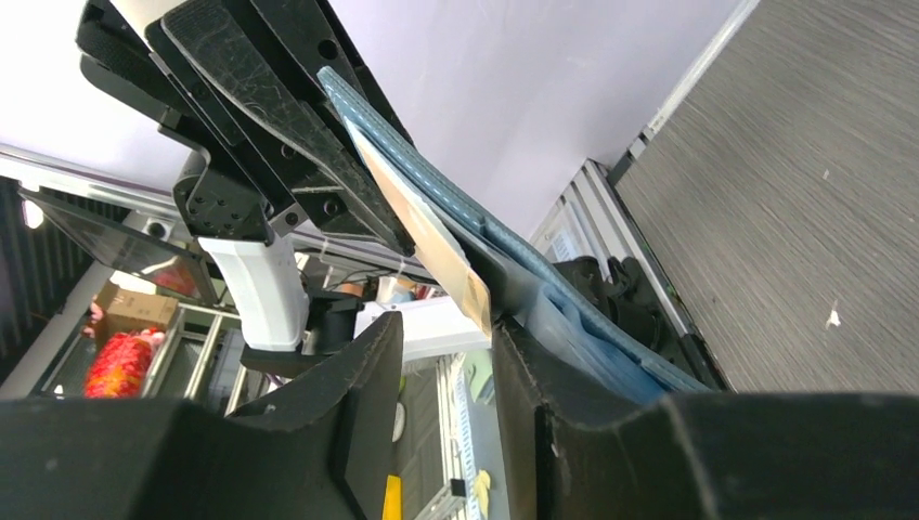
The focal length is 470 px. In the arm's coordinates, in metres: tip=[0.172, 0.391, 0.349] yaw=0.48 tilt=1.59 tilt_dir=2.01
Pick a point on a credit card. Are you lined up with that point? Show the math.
Credit card: pixel (432, 241)
Spot straight below the gripper: right of the picture
Gap right in the picture: about 0.029 m (measured parallel to the ground, though from here the point appears left of the landing spot)
Gap up in the picture: about 0.003 m
Picture right, in the arm's axes = (cos(yaw), sin(yaw)) = (cos(0.48), sin(0.48)) = (0.887, 0.462)
Picture up, in the arm's axes = (-sin(yaw), cos(yaw)) = (-0.462, 0.887)
Move = gap right * picture right + gap up * picture up = 0.029 * (0.887, 0.462) + 0.003 * (-0.462, 0.887) = (0.024, 0.016) m
Goal = tip + move = (0.172, 0.391) + (0.024, 0.016) = (0.196, 0.407) m
Length of the move = sqrt(0.024^2 + 0.016^2) = 0.029 m
Lined up (within 0.02 m)? 0.029 >= 0.02, so no
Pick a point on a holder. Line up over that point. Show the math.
Holder: pixel (510, 252)
Spot straight below the gripper: right of the picture
Gap right in the picture: about 0.038 m (measured parallel to the ground, though from here the point appears left of the landing spot)
Gap up in the picture: about -0.002 m
Picture right, in the arm's axes = (cos(yaw), sin(yaw)) = (cos(0.48), sin(0.48)) = (0.887, 0.462)
Picture up, in the arm's axes = (-sin(yaw), cos(yaw)) = (-0.462, 0.887)
Move = gap right * picture right + gap up * picture up = 0.038 * (0.887, 0.462) + (-0.002) * (-0.462, 0.887) = (0.035, 0.016) m
Goal = tip + move = (0.172, 0.391) + (0.035, 0.016) = (0.207, 0.407) m
Length of the move = sqrt(0.035^2 + 0.016^2) = 0.038 m
Lined up to begin with (within 0.02 m)? 0.038 >= 0.02, so no
